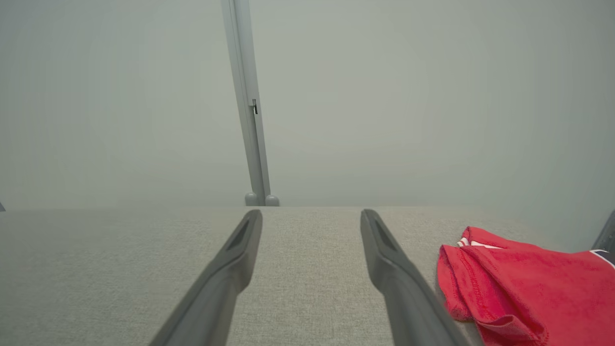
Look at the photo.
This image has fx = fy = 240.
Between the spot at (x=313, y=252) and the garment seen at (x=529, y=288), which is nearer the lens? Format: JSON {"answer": "garment seen at (x=529, y=288)"}
